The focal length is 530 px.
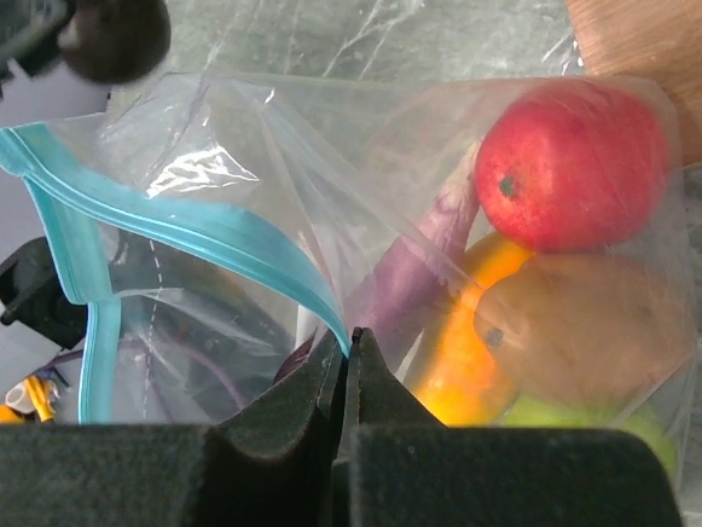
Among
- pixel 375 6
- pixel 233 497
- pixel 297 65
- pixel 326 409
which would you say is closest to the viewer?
pixel 233 497

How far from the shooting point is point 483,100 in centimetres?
30.7

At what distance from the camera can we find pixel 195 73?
49.4cm

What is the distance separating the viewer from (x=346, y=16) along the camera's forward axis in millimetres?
371

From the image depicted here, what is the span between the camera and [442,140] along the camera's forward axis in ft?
1.042

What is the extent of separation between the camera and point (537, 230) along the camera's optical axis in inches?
8.60

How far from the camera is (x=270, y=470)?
0.043 m

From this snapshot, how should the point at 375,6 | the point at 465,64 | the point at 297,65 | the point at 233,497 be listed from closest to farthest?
the point at 233,497
the point at 465,64
the point at 375,6
the point at 297,65

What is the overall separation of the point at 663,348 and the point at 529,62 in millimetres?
164

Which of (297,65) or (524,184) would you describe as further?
(297,65)

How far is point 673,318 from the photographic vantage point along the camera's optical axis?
0.762 feet

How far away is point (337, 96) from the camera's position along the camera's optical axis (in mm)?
374

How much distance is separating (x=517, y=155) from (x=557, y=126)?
0.063 feet

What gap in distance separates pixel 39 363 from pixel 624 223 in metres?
0.429

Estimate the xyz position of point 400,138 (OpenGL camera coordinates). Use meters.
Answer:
(0.032, 0.079, -0.333)

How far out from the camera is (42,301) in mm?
404

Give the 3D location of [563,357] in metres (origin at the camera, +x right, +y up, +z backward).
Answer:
(0.089, -0.039, -0.215)

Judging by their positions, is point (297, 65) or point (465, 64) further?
point (297, 65)

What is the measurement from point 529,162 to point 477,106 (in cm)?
10.8

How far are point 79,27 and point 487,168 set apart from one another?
0.201 meters

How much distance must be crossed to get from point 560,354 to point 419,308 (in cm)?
6.9

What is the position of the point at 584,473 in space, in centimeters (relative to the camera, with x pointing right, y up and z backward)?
(1.4, -1.3, -3.0)

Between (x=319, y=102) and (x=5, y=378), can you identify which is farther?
(x=5, y=378)
